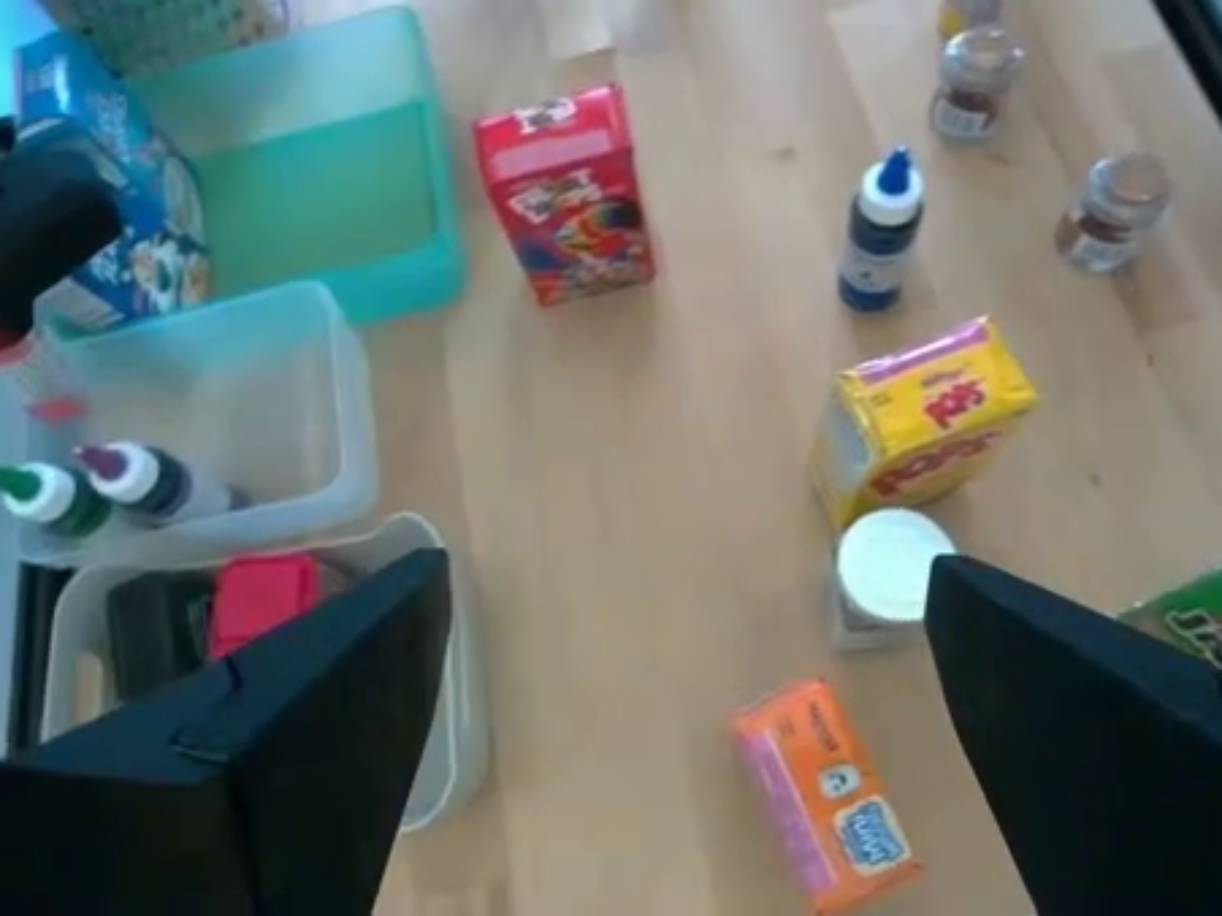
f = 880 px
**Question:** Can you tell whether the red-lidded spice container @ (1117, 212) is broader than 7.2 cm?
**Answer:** No

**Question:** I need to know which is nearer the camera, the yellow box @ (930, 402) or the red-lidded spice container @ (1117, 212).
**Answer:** yellow box

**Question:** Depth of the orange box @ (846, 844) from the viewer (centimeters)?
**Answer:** 29.4

